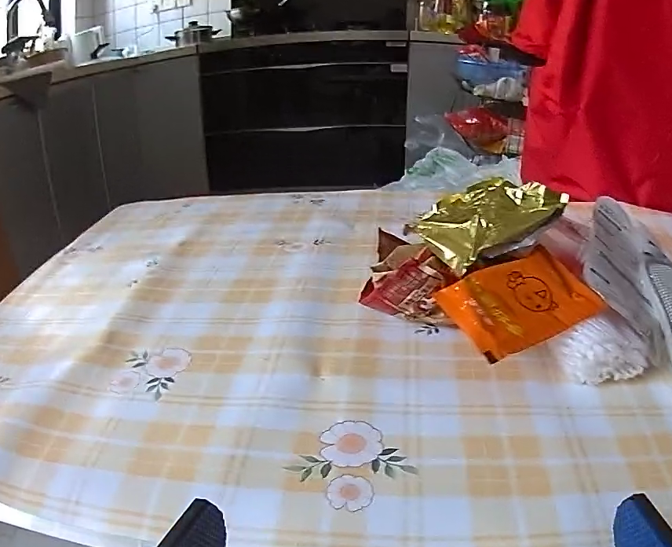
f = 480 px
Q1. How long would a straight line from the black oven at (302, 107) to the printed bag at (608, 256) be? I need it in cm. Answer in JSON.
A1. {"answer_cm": 186.9}

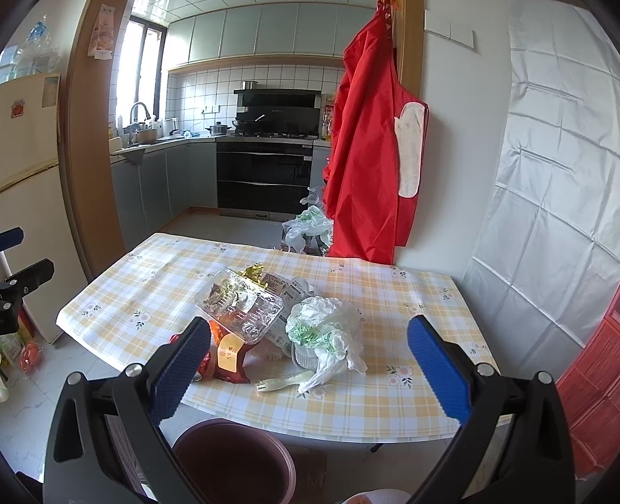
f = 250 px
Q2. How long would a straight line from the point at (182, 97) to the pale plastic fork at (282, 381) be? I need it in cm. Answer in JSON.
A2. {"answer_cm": 318.7}

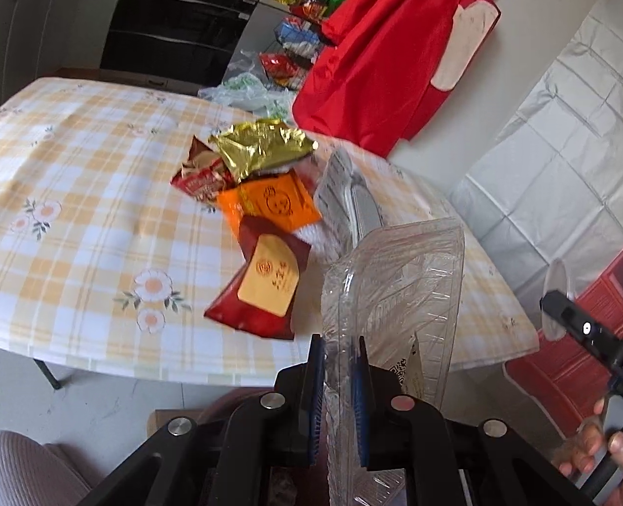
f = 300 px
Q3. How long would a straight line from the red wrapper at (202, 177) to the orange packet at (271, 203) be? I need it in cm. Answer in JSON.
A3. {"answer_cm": 8.6}

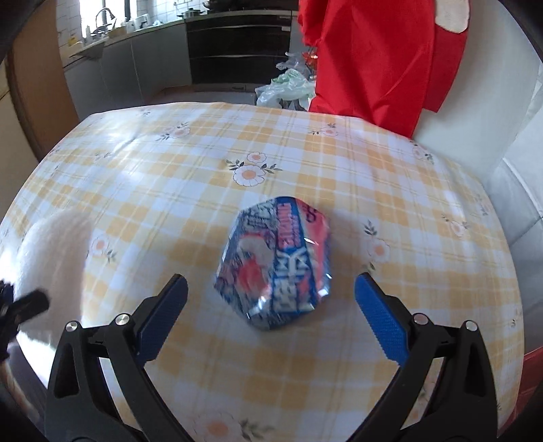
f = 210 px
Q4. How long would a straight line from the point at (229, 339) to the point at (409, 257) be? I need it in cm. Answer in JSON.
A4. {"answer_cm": 20.9}

